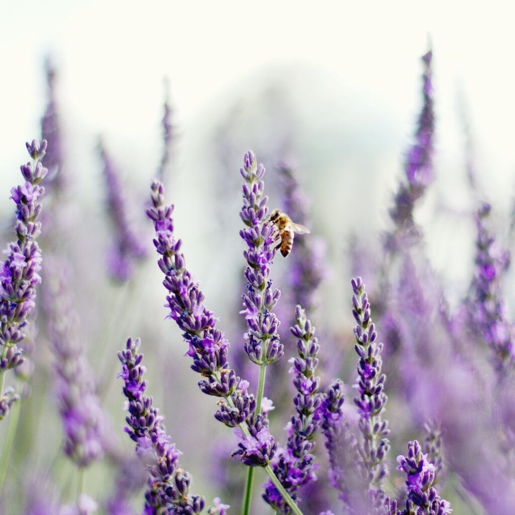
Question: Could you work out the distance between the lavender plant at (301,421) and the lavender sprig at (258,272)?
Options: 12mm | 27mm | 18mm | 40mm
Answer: 40mm

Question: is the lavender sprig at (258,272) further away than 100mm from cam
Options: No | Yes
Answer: Yes

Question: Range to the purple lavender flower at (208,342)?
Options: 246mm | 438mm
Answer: 246mm

